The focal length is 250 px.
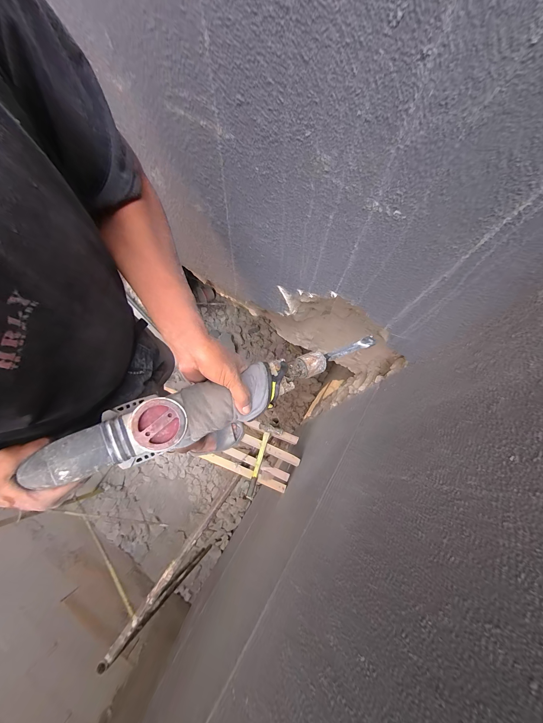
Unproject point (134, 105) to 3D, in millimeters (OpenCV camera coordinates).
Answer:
(-218, -405, 406)

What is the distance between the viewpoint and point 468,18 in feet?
0.633

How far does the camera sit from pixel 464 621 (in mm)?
178

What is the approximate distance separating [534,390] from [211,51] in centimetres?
49.6

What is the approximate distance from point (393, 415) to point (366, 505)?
19.2cm

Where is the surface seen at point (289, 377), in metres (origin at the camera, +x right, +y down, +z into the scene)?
(0.030, 0.030, 0.419)

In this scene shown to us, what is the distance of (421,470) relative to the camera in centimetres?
32.3

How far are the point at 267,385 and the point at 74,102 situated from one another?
1.126 ft

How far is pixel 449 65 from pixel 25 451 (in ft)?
1.857

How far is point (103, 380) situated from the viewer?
0.379 meters

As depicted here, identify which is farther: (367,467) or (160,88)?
(367,467)

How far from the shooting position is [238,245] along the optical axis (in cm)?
56.5

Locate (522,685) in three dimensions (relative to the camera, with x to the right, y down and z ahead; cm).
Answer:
(13.9, 18.1, 13.5)

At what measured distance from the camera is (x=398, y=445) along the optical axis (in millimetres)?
418

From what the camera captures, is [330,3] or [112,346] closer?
[330,3]

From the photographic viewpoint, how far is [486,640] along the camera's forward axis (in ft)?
0.526

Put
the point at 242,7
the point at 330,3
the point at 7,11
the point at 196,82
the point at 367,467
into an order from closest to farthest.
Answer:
the point at 7,11 < the point at 330,3 < the point at 242,7 < the point at 196,82 < the point at 367,467

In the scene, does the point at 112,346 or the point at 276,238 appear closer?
the point at 112,346

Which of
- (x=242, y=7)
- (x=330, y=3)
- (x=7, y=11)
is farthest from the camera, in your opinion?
(x=242, y=7)

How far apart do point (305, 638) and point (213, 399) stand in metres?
0.370

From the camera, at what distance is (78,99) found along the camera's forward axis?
214mm

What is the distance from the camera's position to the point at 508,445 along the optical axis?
0.229m

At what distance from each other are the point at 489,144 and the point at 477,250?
0.108 meters
